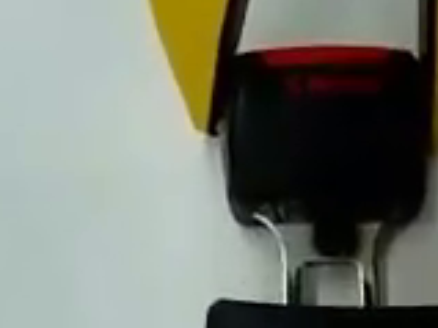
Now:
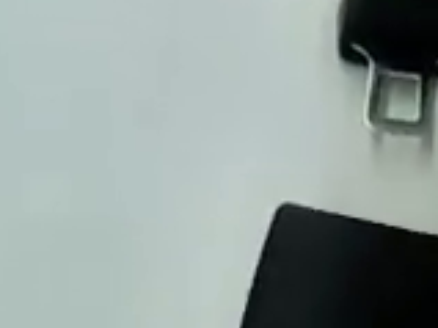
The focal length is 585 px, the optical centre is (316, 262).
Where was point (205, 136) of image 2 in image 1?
[117, 181]
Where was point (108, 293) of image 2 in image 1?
out of view
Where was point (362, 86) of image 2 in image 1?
moved
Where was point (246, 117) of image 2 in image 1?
[162, 146]
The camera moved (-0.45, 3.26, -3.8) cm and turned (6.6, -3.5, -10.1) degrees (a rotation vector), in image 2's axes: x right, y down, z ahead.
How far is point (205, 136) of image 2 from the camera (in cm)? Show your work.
Same point in image 1: (117, 181)
Lens distortion: too large to triangulate
Estimated depth ≈ 20.9 cm
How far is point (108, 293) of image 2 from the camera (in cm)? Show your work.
Same point in image 1: out of view, so can't triangulate
Estimated depth ≈ 18.0 cm
